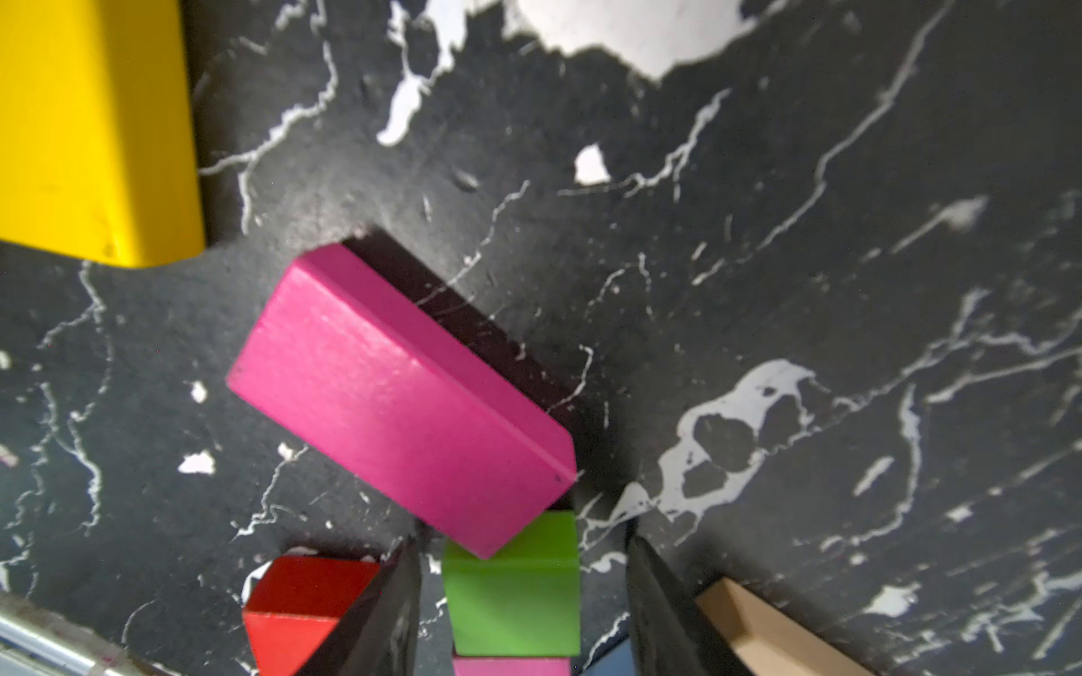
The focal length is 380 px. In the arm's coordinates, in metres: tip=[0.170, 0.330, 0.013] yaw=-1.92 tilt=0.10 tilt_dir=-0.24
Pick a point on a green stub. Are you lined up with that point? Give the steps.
Green stub: at (513, 591)
Where the gripper would land: (527, 558)
Error right in the image ≈ -0.003 m
Error up in the image ≈ 0.003 m
Image right, in the arm's axes = (cos(yaw), sin(yaw)) = (cos(-1.92), sin(-1.92)) = (-0.342, -0.940)
Image up, in the arm's axes = (-sin(yaw), cos(yaw)) = (0.940, -0.342)
Move = error right × image right + error up × image up = -0.003 × (-0.342, -0.940) + 0.003 × (0.940, -0.342) = (0.004, 0.002) m
Target = tip + move = (0.170, 0.330) + (0.004, 0.002) = (0.174, 0.332) m
Length of the move = √(0.004² + 0.002²) = 0.004 m
Lined up (within 0.02 m)? 0.004 < 0.02, so yes
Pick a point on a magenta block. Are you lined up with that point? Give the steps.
Magenta block: at (403, 398)
Where the gripper would land: (527, 558)
Error right in the image ≈ -0.021 m
Error up in the image ≈ 0.050 m
Image right, in the arm's axes = (cos(yaw), sin(yaw)) = (cos(-1.92), sin(-1.92)) = (-0.342, -0.940)
Image up, in the arm's axes = (-sin(yaw), cos(yaw)) = (0.940, -0.342)
Move = error right × image right + error up × image up = -0.021 × (-0.342, -0.940) + 0.050 × (0.940, -0.342) = (0.054, 0.003) m
Target = tip + move = (0.170, 0.330) + (0.054, 0.003) = (0.224, 0.333) m
Length of the move = √(0.054² + 0.003²) = 0.054 m
Lined up (within 0.02 m)? 0.054 ≥ 0.02, so no
